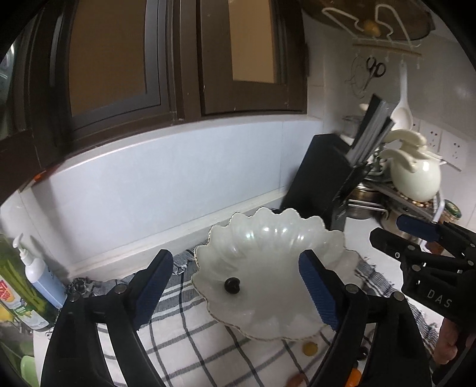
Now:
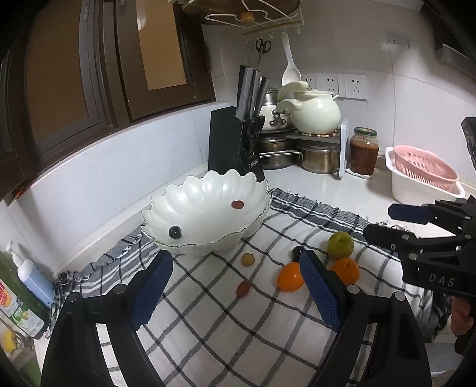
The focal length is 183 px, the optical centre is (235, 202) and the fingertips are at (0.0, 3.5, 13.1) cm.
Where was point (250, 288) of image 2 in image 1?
[301, 382]
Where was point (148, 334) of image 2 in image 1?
out of view
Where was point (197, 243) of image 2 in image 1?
[256, 308]
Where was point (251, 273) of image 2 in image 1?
[308, 362]
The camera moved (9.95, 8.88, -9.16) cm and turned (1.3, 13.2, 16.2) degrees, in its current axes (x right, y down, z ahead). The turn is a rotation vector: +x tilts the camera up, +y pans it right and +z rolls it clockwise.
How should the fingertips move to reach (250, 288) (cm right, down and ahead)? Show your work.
In image 1: (301, 382)
Lens distortion: too large to triangulate
Depth by eye ≈ 26.1 cm
Right of the camera ≈ 2.2 cm
Down from the camera ≈ 13.3 cm
Offset = (right, down, depth) - fingertips = (2.2, 13.3, 26.1) - (0.0, 3.5, 13.1) = (2.2, 9.8, 13.0) cm
Would the fingertips close on that exact spot? no
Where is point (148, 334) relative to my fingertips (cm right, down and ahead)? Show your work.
In image 1: out of view, so can't triangulate
Depth by eye ≈ 20.1 cm
Right of the camera ≈ -13.4 cm
Down from the camera ≈ 20.2 cm
Offset = (right, down, depth) - fingertips = (-13.4, 20.2, 20.1) - (0.0, 3.5, 13.1) = (-13.4, 16.7, 7.0) cm
Would the fingertips close on that exact spot? no
